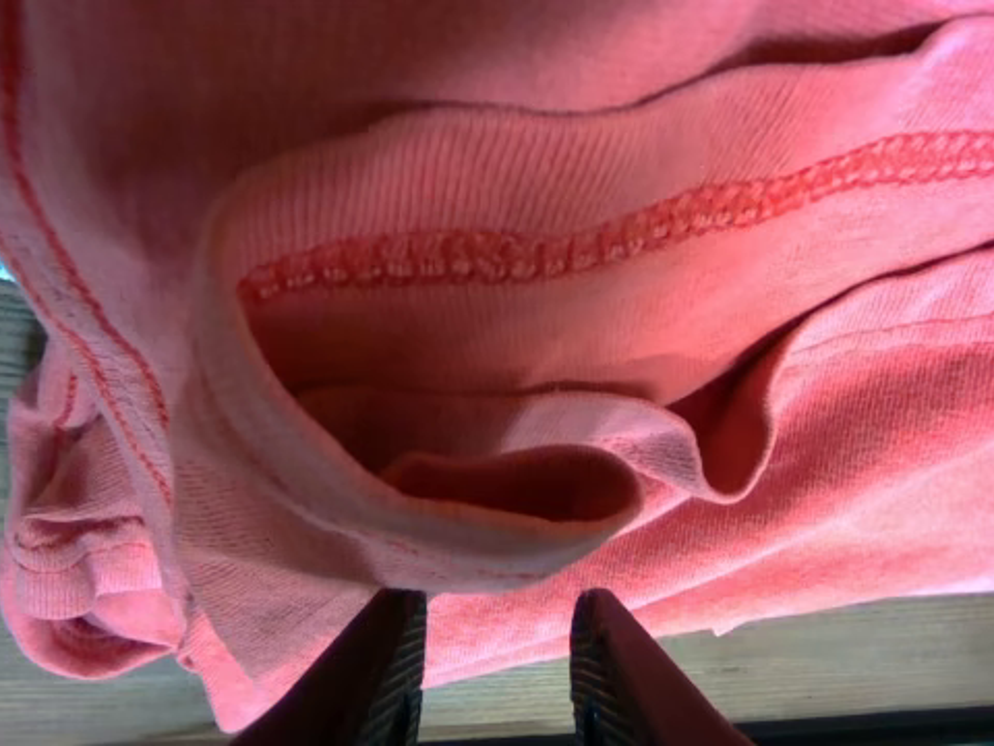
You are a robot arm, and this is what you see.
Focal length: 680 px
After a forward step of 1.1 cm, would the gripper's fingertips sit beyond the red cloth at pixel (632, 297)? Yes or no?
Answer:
no
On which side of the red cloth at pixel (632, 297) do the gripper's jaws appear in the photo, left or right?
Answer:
left
